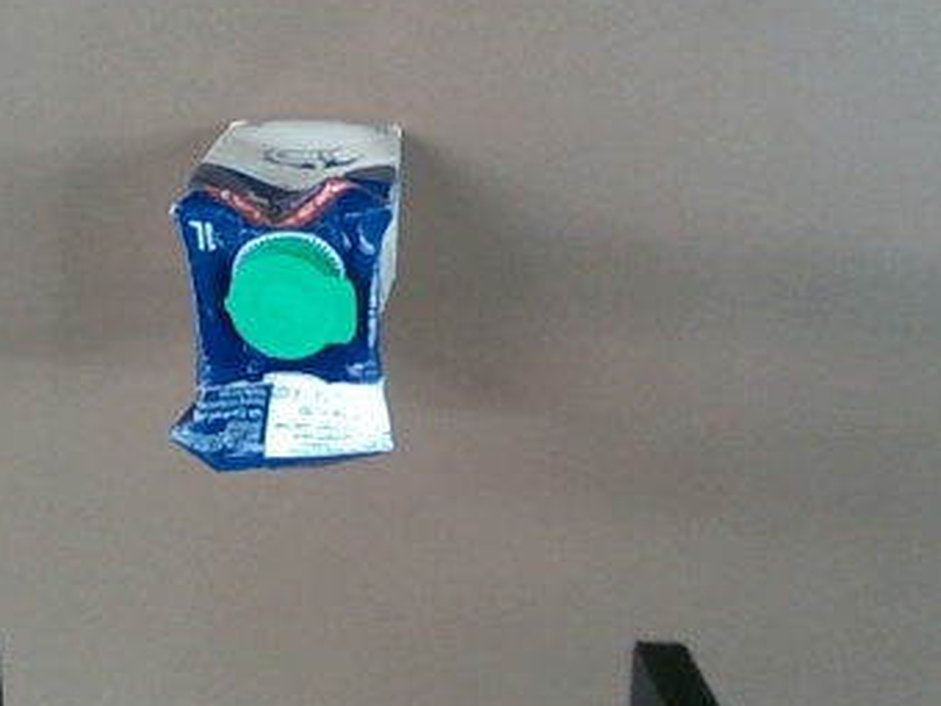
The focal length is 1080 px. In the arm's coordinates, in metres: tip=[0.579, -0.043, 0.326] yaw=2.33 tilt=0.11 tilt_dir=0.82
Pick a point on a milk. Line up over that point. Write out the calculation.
Milk: at (286, 325)
Spot straight below the gripper: (351, 358)
Offset right in the picture ≈ -0.019 m
Offset up in the picture ≈ 0.012 m
Picture right, in the arm's axes = (cos(yaw), sin(yaw)) = (cos(2.33), sin(2.33)) = (-0.688, 0.725)
Picture up, in the arm's axes = (-sin(yaw), cos(yaw)) = (-0.725, -0.688)
Move = offset right × picture right + offset up × picture up = -0.019 × (-0.688, 0.725) + 0.012 × (-0.725, -0.688) = (0.004, -0.022) m
New position = tip + move = (0.579, -0.043) + (0.004, -0.022) = (0.583, -0.065) m
Length of the move = √(0.004² + (-0.022)²) = 0.022 m
Lined up before moving (within 0.02 m)? 0.022 ≥ 0.02, so no
